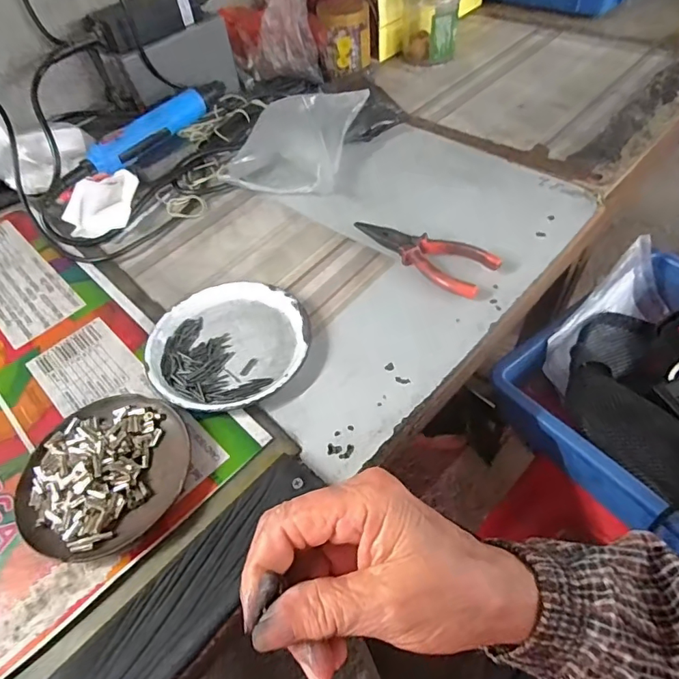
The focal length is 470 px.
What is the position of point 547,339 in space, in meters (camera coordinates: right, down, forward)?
(0.219, 0.000, 0.493)

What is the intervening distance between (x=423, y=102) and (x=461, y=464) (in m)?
0.699

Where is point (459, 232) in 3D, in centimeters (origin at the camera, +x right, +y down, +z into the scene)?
(12.2, -10.9, 47.8)

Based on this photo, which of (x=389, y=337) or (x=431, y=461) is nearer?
(x=389, y=337)

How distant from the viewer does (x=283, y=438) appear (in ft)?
1.134

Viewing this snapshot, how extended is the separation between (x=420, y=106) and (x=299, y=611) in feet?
2.147

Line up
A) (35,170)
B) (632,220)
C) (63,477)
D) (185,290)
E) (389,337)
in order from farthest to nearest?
(632,220), (35,170), (185,290), (389,337), (63,477)

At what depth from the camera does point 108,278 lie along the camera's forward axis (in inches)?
18.55

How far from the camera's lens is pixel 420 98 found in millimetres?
669

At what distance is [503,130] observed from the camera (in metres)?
0.603

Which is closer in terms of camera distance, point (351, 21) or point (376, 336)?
point (376, 336)

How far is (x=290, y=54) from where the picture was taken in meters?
0.669

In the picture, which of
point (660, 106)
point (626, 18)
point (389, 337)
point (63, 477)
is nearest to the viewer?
point (63, 477)

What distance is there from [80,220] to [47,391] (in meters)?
0.224

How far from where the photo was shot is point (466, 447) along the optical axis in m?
0.992

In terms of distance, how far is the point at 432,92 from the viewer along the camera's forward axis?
0.681 metres

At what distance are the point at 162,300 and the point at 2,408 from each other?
156 mm

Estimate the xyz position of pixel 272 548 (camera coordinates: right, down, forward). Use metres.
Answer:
(-0.027, 0.085, 0.190)

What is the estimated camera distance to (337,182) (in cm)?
53.3

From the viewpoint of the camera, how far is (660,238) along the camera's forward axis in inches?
57.45

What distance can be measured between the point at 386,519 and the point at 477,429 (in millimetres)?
853

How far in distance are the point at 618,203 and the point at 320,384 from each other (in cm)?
155.6
